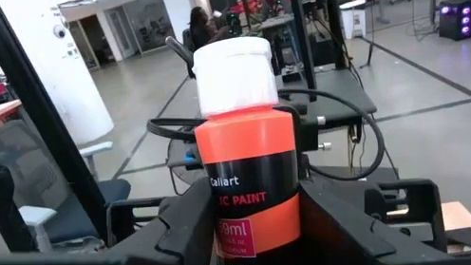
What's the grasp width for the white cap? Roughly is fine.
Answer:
25 millimeters.
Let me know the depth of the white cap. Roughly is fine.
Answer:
95 millimeters.
